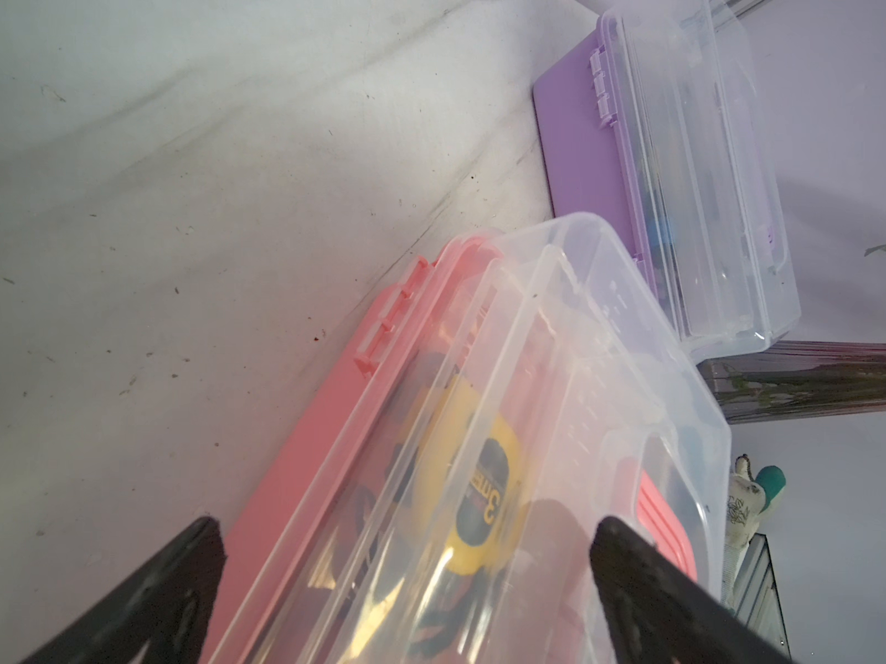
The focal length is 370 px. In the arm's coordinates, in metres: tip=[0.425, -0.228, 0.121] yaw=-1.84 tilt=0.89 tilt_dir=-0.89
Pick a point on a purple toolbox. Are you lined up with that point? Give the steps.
Purple toolbox: at (694, 172)
Spot straight below the gripper: (289, 481)
Error right in the picture ~ 0.259 m
Error up in the picture ~ 0.196 m
Picture right, in the arm's axes = (cos(yaw), sin(yaw)) = (cos(-1.84), sin(-1.84)) = (-0.266, -0.964)
Picture up, in the arm's axes = (-sin(yaw), cos(yaw)) = (0.964, -0.266)
Move = error right * picture right + error up * picture up = 0.259 * (-0.266, -0.964) + 0.196 * (0.964, -0.266) = (0.120, -0.302) m
Target = tip + move = (0.425, -0.228) + (0.120, -0.302) = (0.545, -0.530) m
Distance to move = sqrt(0.120**2 + (-0.302)**2) = 0.325 m
Lined up (within 0.02 m)? 0.325 >= 0.02, so no
